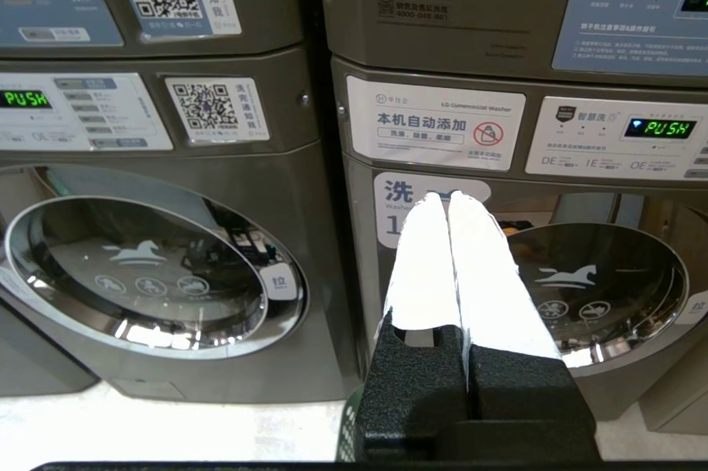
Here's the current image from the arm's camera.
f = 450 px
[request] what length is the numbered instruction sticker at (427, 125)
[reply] 7.4 inches.
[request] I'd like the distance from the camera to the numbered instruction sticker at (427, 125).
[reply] 19.8 inches.
